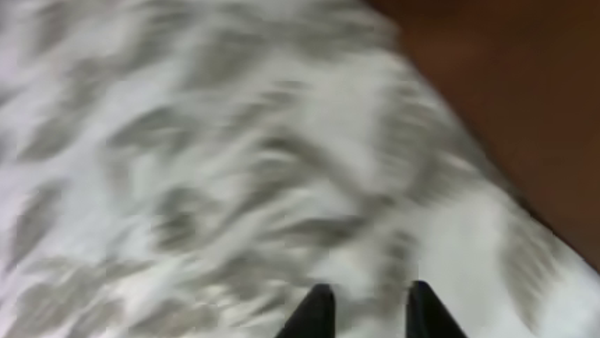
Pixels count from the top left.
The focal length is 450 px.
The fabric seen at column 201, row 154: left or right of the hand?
left
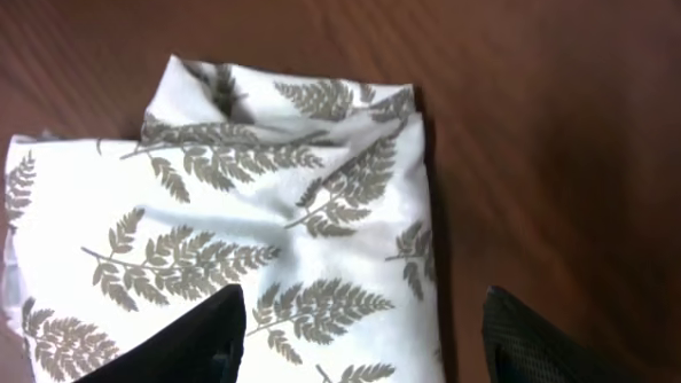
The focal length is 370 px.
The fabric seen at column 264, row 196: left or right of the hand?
left
